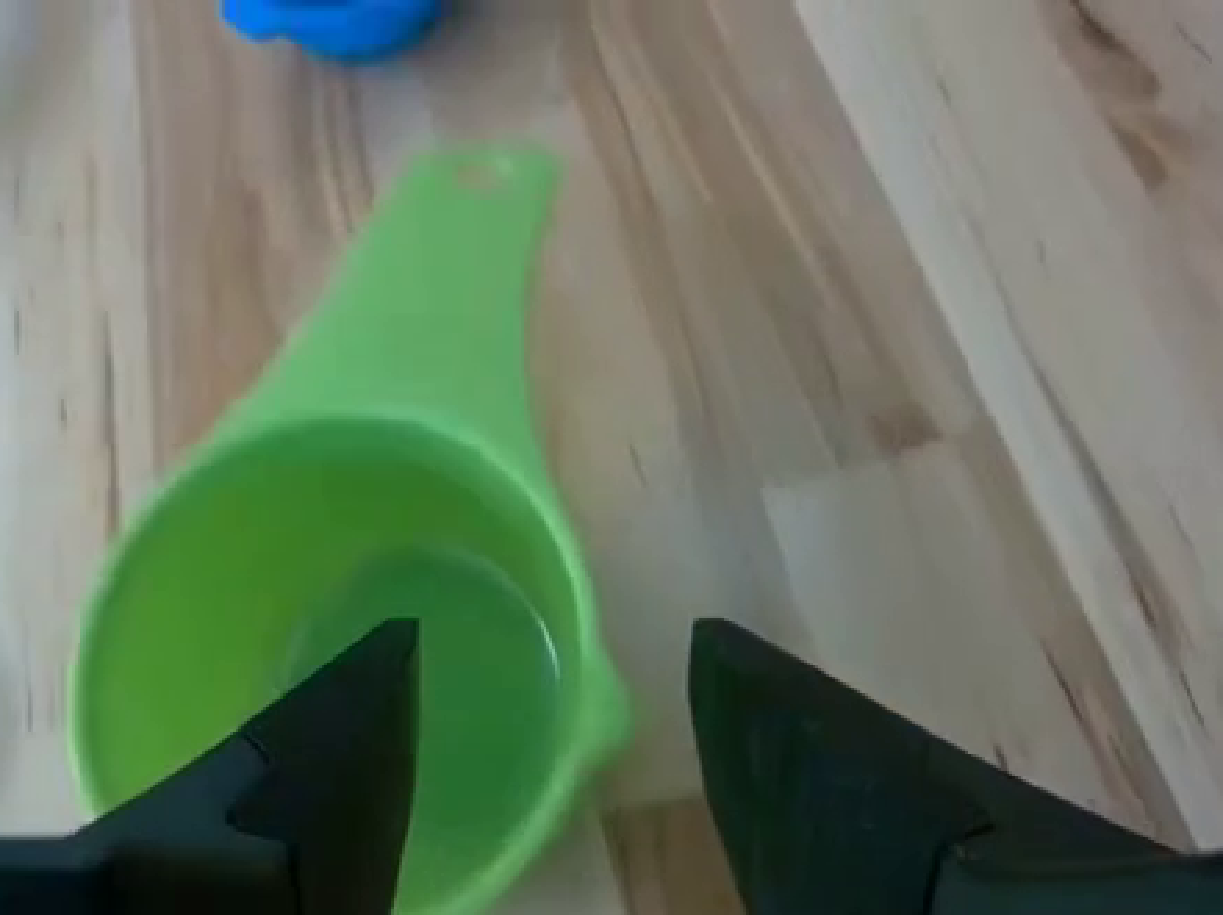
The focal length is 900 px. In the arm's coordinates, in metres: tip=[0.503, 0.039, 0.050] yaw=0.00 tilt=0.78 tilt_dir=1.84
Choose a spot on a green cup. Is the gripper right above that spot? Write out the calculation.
Green cup: at (481, 666)
Spot straight below the gripper: (581, 679)
Error right in the picture ≈ -0.026 m
Error up in the picture ≈ 0.013 m
Picture right, in the arm's axes = (cos(yaw), sin(yaw)) = (cos(0.00), sin(0.00)) = (1.000, 0.000)
Picture up, in the arm's axes = (-sin(yaw), cos(yaw)) = (0.000, 1.000)
Move = error right × picture right + error up × picture up = -0.026 × (1.000, 0.000) + 0.013 × (0.000, 1.000) = (-0.026, 0.013) m
Target = tip + move = (0.503, 0.039) + (-0.026, 0.013) = (0.477, 0.052) m
Length of the move = √((-0.026)² + 0.013²) = 0.029 m
Lined up (within 0.02 m)? 0.029 ≥ 0.02, so no
